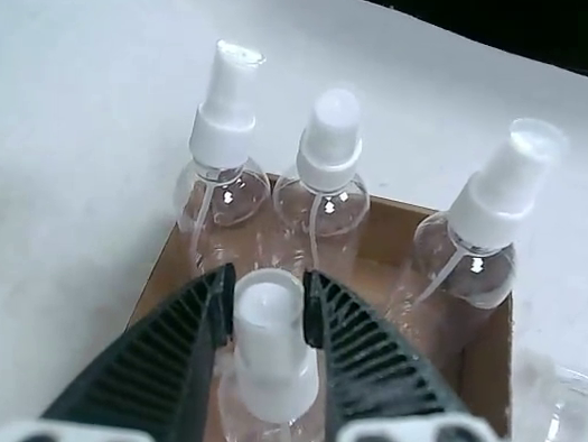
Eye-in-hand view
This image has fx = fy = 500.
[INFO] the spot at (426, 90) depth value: 40.1 cm
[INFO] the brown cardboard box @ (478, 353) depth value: 25.5 cm
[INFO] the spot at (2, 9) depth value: 41.6 cm
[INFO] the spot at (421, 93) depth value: 39.9 cm
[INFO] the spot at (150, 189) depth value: 32.7 cm
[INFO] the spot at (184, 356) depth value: 9.6 cm
